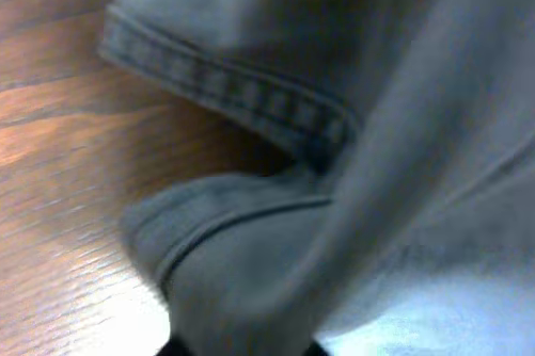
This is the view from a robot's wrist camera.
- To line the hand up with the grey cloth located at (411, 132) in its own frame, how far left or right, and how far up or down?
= 0.076 meters to the right, 0.021 meters up
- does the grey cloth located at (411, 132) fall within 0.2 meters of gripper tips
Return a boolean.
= true
